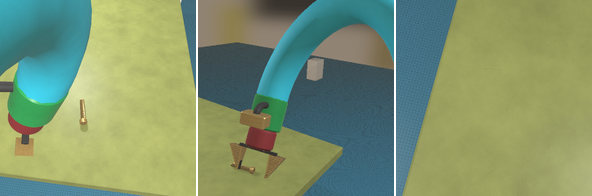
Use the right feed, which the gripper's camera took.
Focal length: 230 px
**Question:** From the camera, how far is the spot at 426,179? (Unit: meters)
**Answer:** roughly 0.205 meters

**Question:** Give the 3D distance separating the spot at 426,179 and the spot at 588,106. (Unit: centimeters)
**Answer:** roughly 18.0 centimeters

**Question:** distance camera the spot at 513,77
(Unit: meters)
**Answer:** roughly 0.249 meters

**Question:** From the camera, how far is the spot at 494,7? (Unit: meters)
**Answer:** roughly 0.264 meters

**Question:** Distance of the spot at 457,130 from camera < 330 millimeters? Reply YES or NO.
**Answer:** YES

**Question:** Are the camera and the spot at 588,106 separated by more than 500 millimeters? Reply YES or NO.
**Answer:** NO

